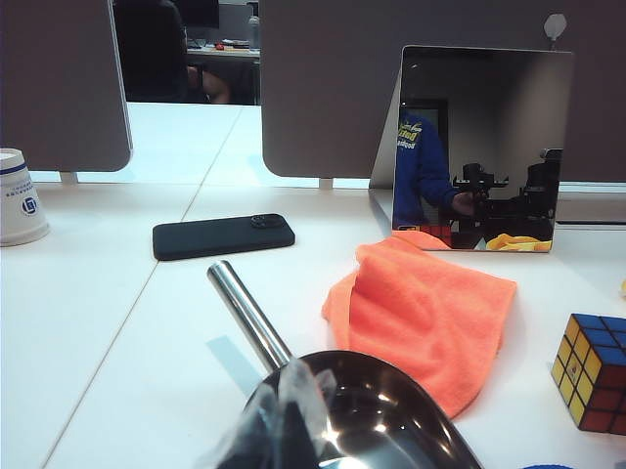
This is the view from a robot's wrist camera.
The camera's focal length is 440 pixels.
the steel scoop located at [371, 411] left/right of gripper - Right
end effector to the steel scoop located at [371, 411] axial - 114 mm
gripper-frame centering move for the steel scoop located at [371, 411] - Right by 37 mm, down by 138 mm
